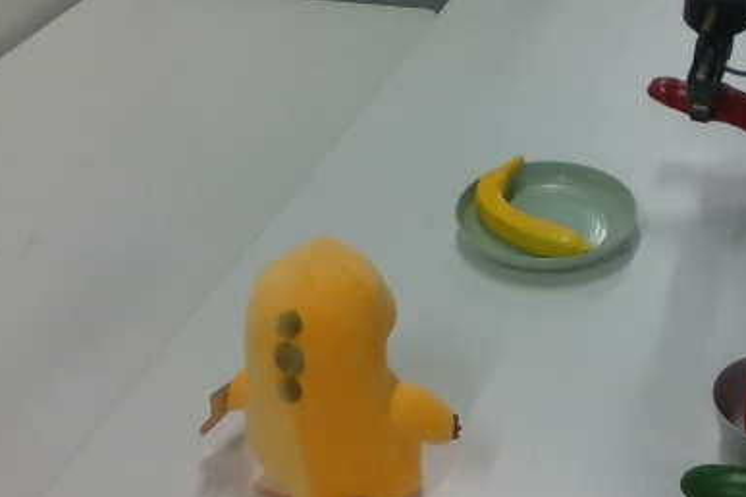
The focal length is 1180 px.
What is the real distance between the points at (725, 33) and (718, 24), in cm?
1.5
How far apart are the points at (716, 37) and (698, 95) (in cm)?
7.5
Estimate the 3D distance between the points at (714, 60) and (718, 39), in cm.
2.4
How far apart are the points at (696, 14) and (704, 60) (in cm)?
5.0
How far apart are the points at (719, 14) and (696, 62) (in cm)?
8.0
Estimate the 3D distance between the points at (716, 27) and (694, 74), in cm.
5.1
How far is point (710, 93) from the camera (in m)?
1.234
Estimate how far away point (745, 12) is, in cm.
118.6
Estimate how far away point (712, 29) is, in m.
1.199
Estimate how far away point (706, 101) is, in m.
1.258
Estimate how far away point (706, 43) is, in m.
1.214
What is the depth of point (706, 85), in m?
1.221
